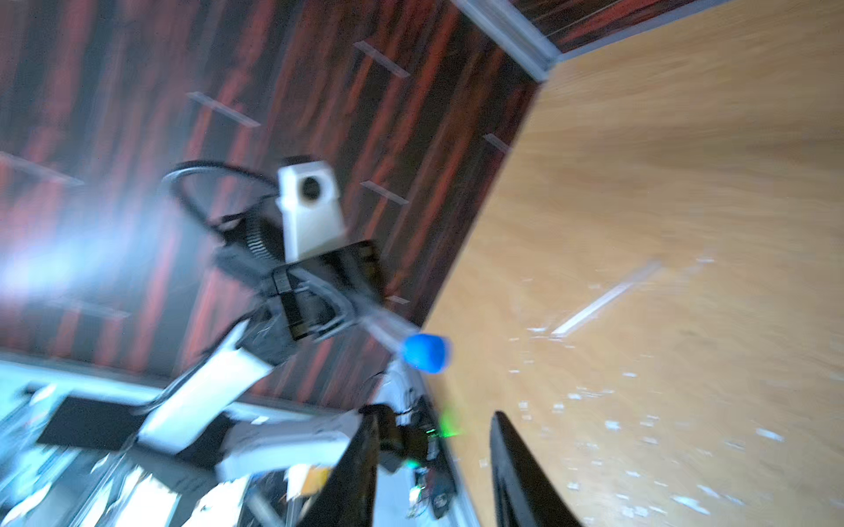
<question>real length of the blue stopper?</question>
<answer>2.3 cm</answer>
